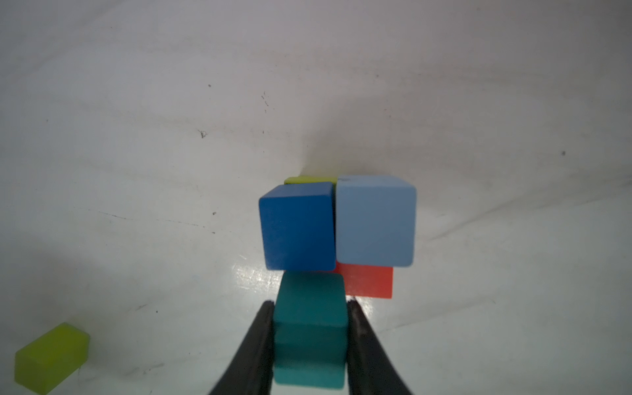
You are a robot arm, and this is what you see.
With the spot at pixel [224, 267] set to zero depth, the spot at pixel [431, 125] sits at -36 millimetres.
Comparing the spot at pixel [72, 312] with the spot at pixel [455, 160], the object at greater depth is the spot at pixel [72, 312].
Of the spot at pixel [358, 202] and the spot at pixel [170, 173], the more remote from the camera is the spot at pixel [170, 173].
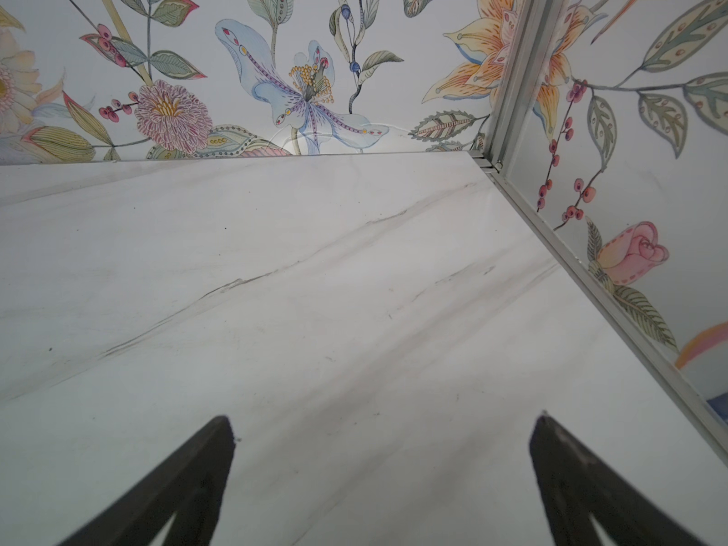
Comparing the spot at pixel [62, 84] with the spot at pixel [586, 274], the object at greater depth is the spot at pixel [62, 84].
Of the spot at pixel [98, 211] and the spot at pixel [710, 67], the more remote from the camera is the spot at pixel [98, 211].
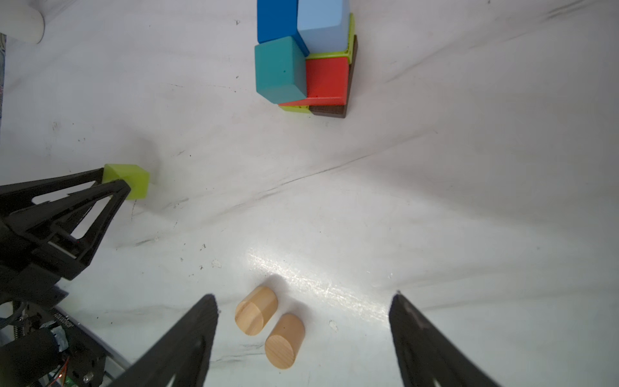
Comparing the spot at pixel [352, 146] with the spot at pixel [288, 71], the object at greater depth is the spot at pixel [352, 146].
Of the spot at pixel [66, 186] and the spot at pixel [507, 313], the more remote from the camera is the spot at pixel [66, 186].
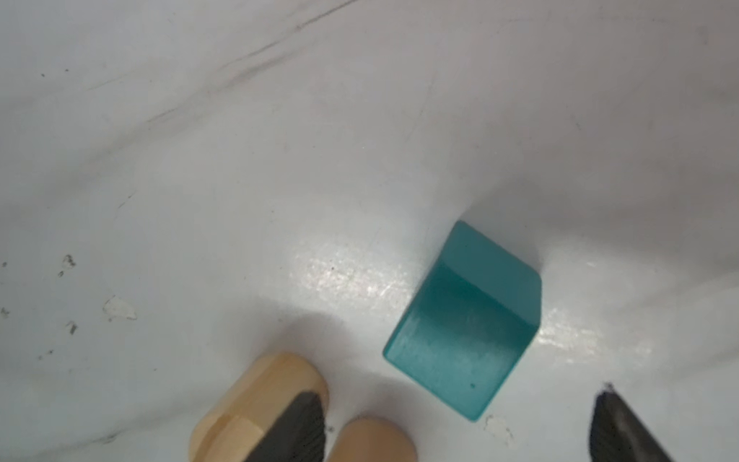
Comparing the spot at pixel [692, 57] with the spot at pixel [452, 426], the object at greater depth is the spot at pixel [452, 426].
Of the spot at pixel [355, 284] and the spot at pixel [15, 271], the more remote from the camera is the spot at pixel [15, 271].
